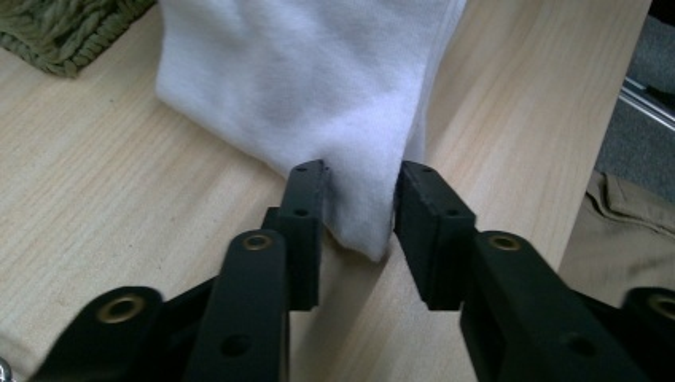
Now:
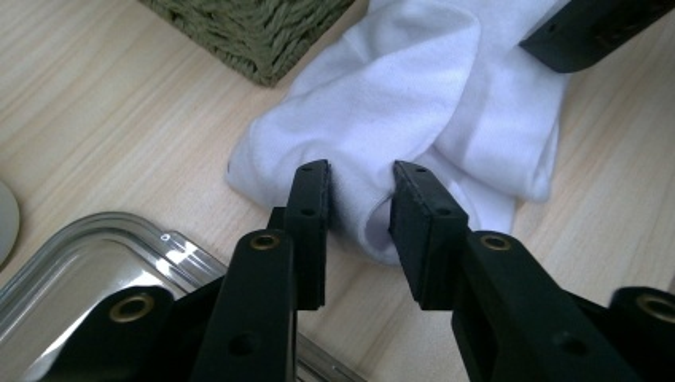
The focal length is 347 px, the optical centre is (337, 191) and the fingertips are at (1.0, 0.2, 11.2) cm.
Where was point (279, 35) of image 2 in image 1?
[53, 4]
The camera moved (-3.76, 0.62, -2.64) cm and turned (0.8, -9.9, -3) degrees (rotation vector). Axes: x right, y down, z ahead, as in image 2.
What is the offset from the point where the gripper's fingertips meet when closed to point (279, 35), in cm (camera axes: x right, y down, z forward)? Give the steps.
In image 1: (53, 4)
Lens distortion: small
Without the rotation = (53, 4) rotated by (-0.8, 9.9, 3) degrees = (151, 19)
Parallax in x = 151 − 279 = -128 px
Pixels from centre = 151 − 337 = -186 px
Depth = (focal length × move right − pixels from centre × move ahead) ÷ parallax = (347 × (-3.76) − (-186) × (-2.64)) ÷ (-128) = (-1304.72 − 491.04) ÷ (-128) = -1795.76 ÷ (-128) = 14.0 cm
Right of the camera = (x − centre x) × depth ÷ focal length = (279 − 337) × 14.0 ÷ 347 = -2.3 cm
Down from the camera = (y − centre y) × depth ÷ focal length = (35 − 191) × 14.0 ÷ 347 = -6.3 cm
Offset = (right, down, depth) − fingertips = (-2.3, -6.3, 14.0) − (1.0, 0.2, 11.2) = (-3.3, -6.5, 2.8) cm
Would closing now pinch that exact spot? no
